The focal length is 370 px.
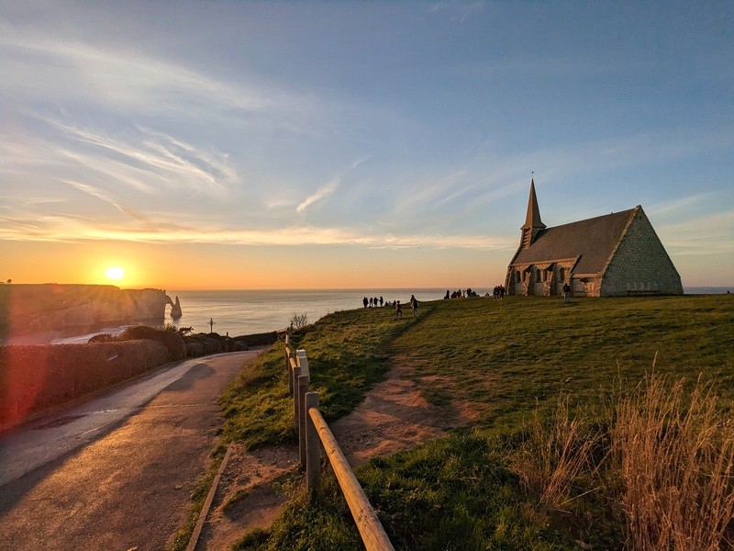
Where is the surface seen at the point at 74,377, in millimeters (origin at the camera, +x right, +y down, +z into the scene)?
(-13053, 4570, 16438)

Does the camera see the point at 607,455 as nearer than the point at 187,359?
Yes

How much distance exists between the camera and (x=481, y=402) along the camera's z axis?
917 centimetres

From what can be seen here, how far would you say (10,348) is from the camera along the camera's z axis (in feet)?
46.3

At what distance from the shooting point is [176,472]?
7.58 m

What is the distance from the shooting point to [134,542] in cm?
537

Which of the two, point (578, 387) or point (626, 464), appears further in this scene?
point (578, 387)

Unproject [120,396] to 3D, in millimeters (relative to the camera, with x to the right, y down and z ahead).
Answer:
(-10878, 5328, 16250)

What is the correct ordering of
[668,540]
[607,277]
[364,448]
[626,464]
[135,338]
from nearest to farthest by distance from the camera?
[668,540] → [626,464] → [364,448] → [135,338] → [607,277]

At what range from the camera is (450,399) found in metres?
9.71

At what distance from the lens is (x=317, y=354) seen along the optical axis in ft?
56.4

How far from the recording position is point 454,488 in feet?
16.8

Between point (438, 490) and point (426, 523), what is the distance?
24.4 inches

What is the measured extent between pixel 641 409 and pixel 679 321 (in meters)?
13.7

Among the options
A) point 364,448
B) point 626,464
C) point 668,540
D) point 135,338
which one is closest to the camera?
point 668,540

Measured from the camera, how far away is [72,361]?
16578 millimetres

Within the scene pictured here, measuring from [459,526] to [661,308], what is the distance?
24122 mm

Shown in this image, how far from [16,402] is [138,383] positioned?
675cm

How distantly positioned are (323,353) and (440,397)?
8.58m

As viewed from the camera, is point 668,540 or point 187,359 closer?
point 668,540

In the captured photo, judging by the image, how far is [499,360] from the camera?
13.7 m

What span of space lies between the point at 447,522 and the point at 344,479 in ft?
5.27

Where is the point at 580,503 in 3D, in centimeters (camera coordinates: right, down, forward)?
(270, 288, 466)
